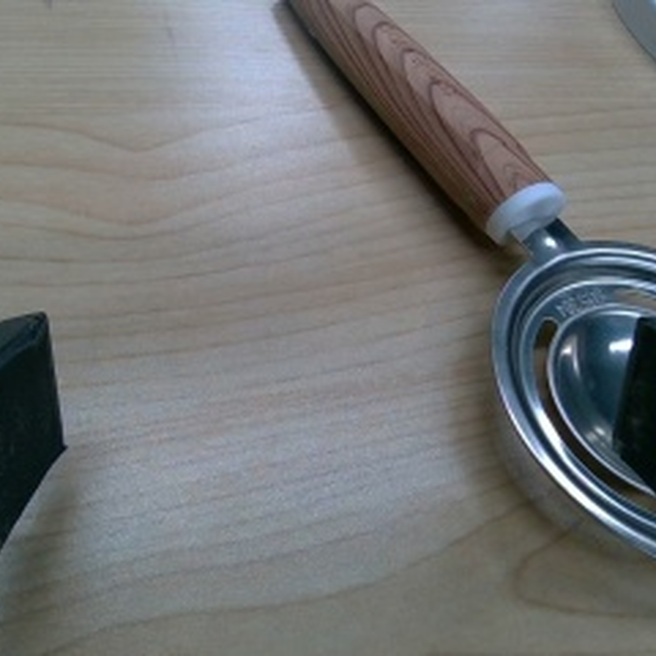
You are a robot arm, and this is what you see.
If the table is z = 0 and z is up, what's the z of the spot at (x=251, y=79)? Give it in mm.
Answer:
0 millimetres
